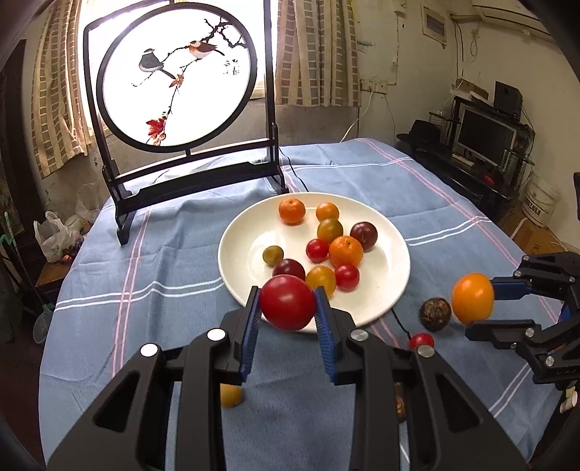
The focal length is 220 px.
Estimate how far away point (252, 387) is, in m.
0.178
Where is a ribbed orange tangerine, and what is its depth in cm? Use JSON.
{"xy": [346, 250], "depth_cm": 26.7}
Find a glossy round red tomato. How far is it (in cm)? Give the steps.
Location: (288, 302)
Endpoints: (267, 281), (308, 324)
Apparent size = √((308 − 267)² + (324 − 281)²) = 59 px
Actual size ≈ 3.0 cm
Depth = focal length × actual size ÷ apparent size = 220 × 3.0 ÷ 59 = 11.2 cm
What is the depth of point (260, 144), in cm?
41.3
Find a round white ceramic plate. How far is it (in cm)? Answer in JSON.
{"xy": [239, 253], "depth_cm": 30.1}
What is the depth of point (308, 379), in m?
0.186
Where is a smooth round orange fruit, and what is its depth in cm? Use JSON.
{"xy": [472, 298], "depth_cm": 10.2}
